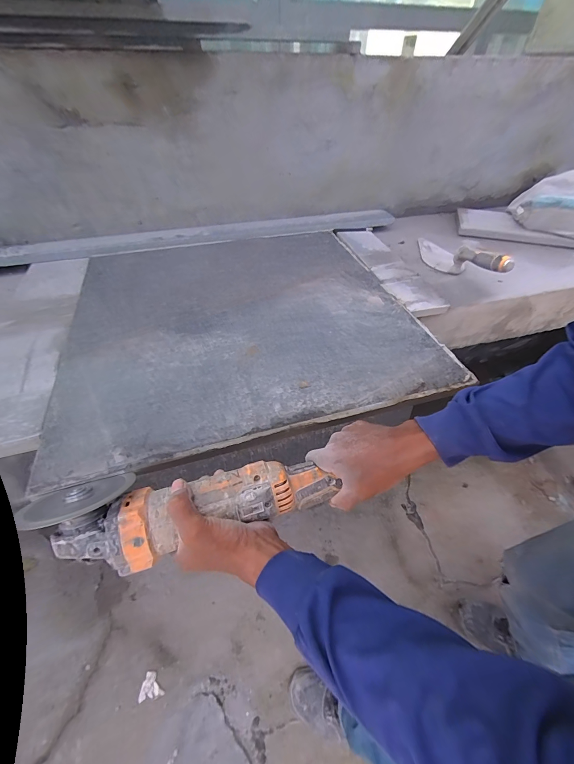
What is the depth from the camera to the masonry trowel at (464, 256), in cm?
73.3
